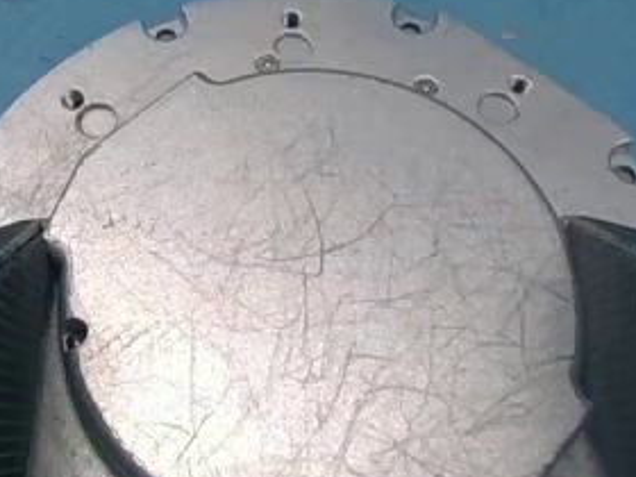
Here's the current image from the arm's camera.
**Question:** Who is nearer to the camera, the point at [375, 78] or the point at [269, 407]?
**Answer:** The point at [269, 407].

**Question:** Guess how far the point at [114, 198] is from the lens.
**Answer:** 0.103 m.

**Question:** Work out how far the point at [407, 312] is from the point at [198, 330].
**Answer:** 0.022 m.

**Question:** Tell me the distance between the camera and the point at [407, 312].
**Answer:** 0.098 m.

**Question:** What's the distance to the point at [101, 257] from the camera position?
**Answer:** 0.099 m.

